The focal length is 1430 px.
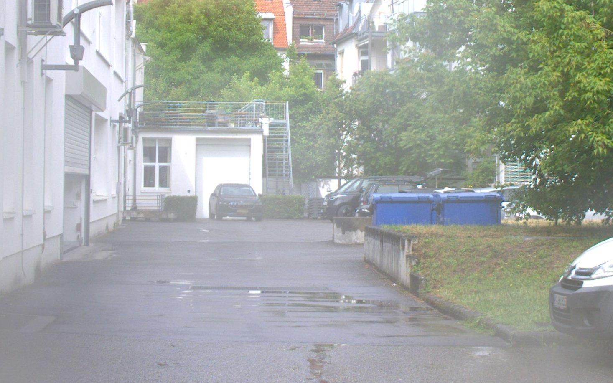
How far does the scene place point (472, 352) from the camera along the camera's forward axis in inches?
517

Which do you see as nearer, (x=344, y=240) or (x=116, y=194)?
(x=344, y=240)

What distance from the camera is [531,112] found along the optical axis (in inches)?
855

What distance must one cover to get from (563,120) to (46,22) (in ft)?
24.0

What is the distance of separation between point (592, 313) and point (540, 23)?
1158cm

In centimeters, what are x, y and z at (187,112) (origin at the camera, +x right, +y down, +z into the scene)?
(-570, -376, 6849)

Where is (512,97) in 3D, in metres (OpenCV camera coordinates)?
(3.25, -1.47, 22.68)

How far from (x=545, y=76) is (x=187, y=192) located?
115 feet

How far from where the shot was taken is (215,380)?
34.6 ft

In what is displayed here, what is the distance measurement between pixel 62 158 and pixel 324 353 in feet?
44.7

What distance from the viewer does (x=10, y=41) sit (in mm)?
17068

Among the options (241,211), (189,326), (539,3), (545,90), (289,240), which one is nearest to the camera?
(189,326)

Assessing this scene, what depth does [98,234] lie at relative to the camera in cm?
3393

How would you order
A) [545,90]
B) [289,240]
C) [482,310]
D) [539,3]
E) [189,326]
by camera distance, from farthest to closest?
[289,240], [539,3], [545,90], [482,310], [189,326]

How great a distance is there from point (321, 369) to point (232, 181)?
5295 cm

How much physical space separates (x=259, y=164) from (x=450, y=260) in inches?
1703

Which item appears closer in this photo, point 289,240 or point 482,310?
point 482,310

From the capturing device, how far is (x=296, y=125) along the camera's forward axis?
72.1 metres

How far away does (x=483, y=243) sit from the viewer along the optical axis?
71.2 feet

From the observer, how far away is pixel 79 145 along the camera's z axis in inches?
1090

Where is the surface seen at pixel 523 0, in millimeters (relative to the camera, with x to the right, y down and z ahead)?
(3809, -3324, 25144)

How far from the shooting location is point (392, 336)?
14186mm

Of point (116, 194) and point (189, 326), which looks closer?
point (189, 326)
